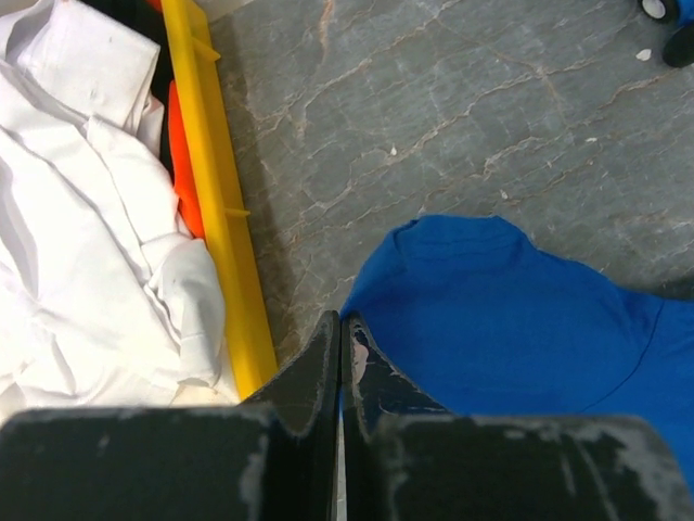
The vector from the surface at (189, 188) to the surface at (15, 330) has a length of 16.9 centimetres.
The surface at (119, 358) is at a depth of 31.2 centimetres.
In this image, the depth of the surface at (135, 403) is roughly 32.1 centimetres.
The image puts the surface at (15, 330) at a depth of 33.3 centimetres.
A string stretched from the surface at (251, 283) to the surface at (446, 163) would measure 15.8 centimetres.
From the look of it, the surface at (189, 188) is 30.3 centimetres from the camera.
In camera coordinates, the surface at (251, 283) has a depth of 33.3 centimetres.
